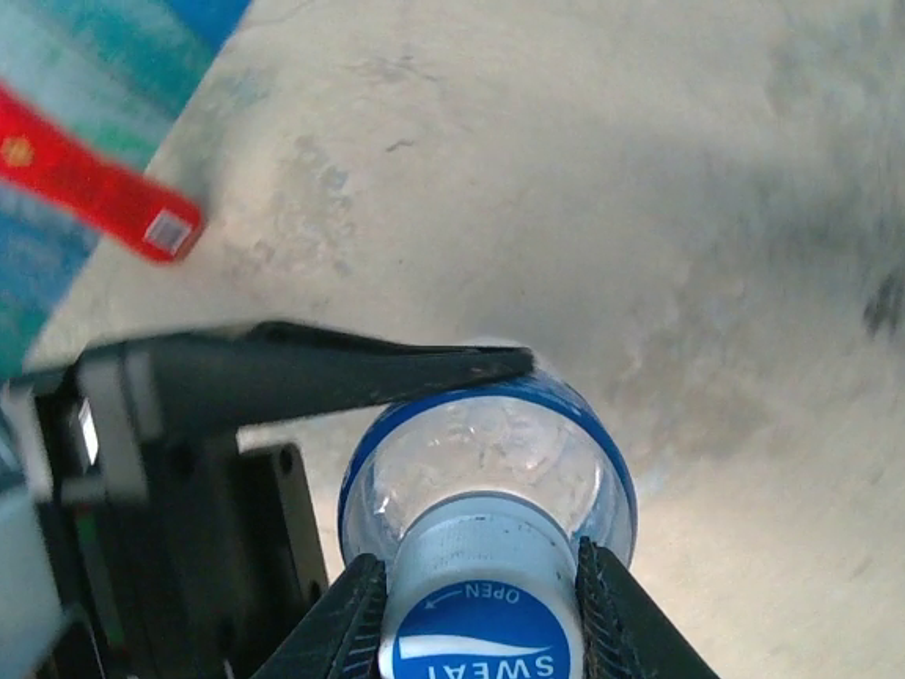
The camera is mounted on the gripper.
Moving the blue-label bottle located at (490, 472) so it sits at the blue cap located at (478, 668): farther from the camera, or closer to the camera?
1: closer 2: farther
1
is the blue-label bottle located at (490, 472) down or up from the blue cap located at (478, 668) in the frame
1: down 2: up
2
